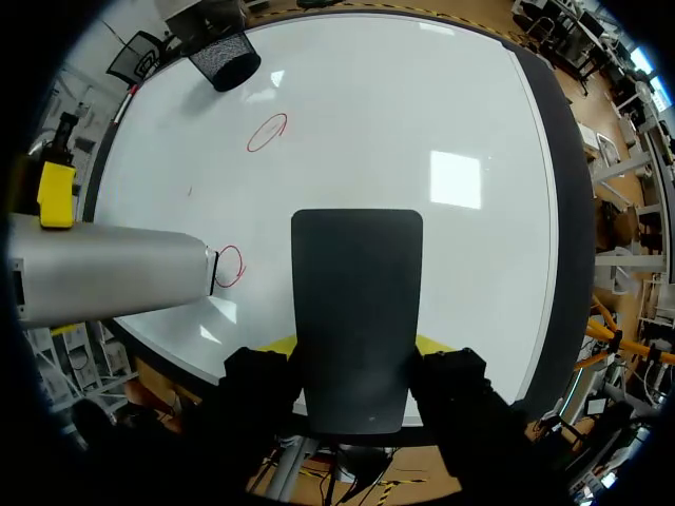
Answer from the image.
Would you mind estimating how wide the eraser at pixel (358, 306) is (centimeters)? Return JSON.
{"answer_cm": 5.2}
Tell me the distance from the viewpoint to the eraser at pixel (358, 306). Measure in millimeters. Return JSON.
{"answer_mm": 88}
